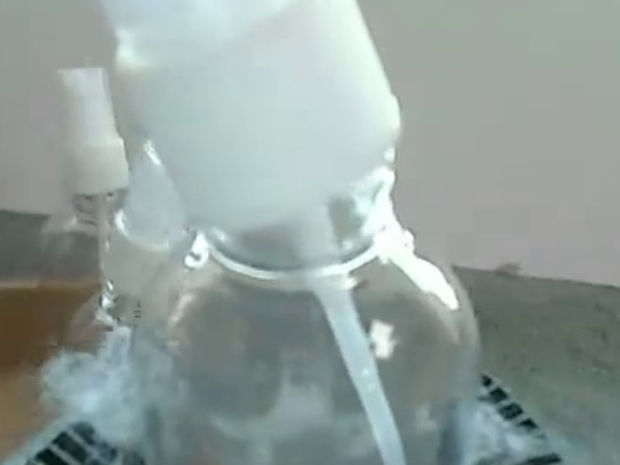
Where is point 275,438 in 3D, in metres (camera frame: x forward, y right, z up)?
(0.094, -0.004, -0.025)

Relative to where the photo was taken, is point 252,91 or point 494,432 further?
point 494,432

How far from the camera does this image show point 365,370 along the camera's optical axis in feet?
0.303

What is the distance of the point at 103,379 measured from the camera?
10.9 centimetres

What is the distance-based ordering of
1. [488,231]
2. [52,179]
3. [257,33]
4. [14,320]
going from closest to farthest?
[257,33]
[14,320]
[52,179]
[488,231]

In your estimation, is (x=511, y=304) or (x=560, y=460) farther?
(x=511, y=304)

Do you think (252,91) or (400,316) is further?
(400,316)

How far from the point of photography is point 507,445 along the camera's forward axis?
3.93 inches

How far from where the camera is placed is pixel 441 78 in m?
0.451

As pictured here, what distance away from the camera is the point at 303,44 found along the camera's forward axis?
7.2 cm

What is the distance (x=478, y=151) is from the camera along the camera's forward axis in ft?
1.558

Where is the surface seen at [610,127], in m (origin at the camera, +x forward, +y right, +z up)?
(0.477, 0.171, 0.060)

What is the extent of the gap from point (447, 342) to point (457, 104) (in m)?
0.377

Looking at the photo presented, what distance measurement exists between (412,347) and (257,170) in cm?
3.3

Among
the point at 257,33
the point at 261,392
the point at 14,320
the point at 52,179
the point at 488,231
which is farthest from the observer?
the point at 488,231

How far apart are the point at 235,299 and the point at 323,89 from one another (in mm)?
29

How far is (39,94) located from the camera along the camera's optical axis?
0.428 m

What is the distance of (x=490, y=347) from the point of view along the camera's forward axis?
0.419m

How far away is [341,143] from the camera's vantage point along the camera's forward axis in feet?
0.247

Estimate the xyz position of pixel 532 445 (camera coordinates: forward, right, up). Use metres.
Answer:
(0.099, 0.027, -0.026)

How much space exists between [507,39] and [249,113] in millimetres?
400
